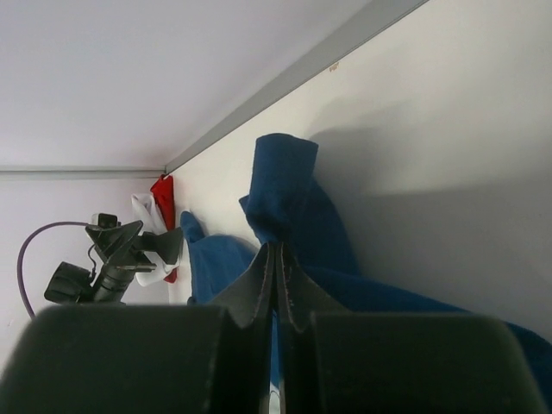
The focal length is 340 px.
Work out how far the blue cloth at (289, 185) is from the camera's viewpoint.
Maybe 0.152 metres.
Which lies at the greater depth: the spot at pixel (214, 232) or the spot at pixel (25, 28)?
The spot at pixel (214, 232), it's more distant.
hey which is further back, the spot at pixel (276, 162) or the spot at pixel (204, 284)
The spot at pixel (204, 284) is further.
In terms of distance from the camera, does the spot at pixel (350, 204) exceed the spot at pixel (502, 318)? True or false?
true
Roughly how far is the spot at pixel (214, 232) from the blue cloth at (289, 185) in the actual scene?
It comes to 0.330 metres.
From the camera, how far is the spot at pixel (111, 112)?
It's roughly 0.413 metres from the lens.
